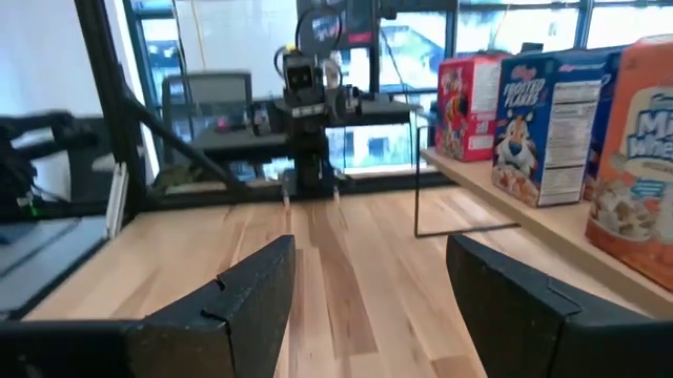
Q: Would the blue box at x=550, y=82 be on the left or right hand side of a person looking over the camera's shoulder?
A: right
Q: To slide the orange cereal box at x=629, y=226 to the nearest side edge of the photo, which way should it move, right or left?
A: right
Q: Does the blue box at x=550, y=82 fall inside the right half of the frame?
A: yes
Q: If the red box at x=470, y=74 were pushed a little toward the right edge of the frame, would it get farther from the centre?
A: yes
